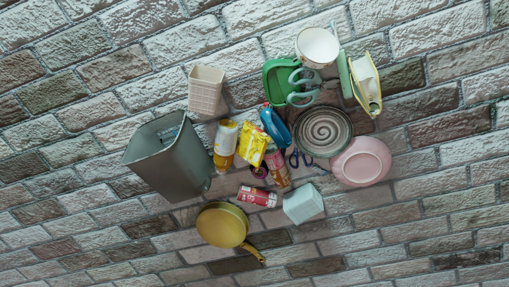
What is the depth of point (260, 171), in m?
1.175
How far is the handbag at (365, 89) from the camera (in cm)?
94.9
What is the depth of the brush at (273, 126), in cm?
106.9
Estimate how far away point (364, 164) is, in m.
1.128
